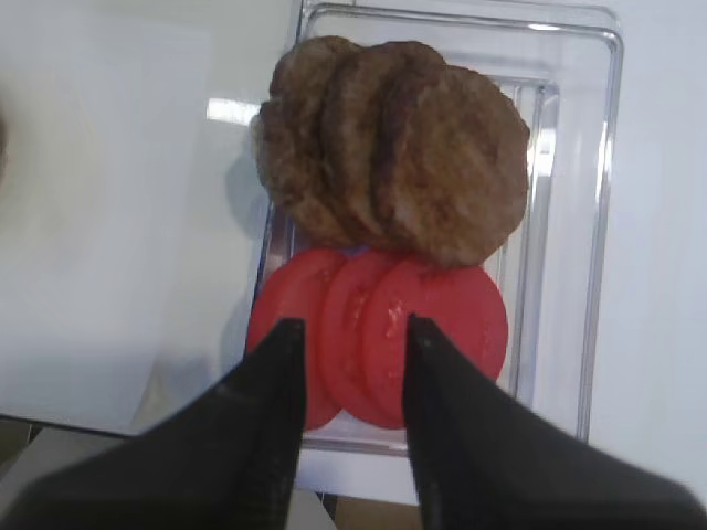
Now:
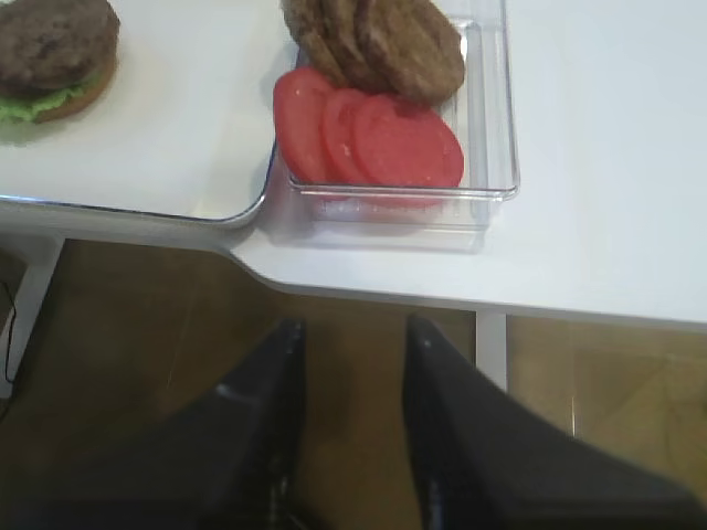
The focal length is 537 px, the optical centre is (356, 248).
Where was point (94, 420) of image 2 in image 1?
hidden
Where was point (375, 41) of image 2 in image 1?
[401, 222]
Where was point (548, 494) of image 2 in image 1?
on the gripper
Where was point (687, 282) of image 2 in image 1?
out of view
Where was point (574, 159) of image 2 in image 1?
[654, 321]
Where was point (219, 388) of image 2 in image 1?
on the gripper
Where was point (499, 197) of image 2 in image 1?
hidden
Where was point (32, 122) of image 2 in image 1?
out of view
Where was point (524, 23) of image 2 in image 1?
[624, 76]
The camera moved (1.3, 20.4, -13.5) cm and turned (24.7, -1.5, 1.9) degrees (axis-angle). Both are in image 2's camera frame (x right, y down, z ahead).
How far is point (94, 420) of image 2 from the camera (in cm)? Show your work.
In image 1: hidden, so can't triangulate
Depth ≈ 105.6 cm
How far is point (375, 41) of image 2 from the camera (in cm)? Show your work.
In image 1: (401, 222)
Lens distortion: small
Without the rotation = (401, 222) rotated by (-24.7, 1.5, -1.9) degrees = (423, 462)
Parallax in y = 462 - 41 = 421 px
Pixels from centre = 462 - 248 = 214 px
Depth = (focal length × move down - pixels from centre × move ahead) / parallax = (537 × 20.4 - 214 × (-13.5)) / 421 = (10954.8 - (-2889)) / 421 = 13843.8 / 421 = 32.9 cm
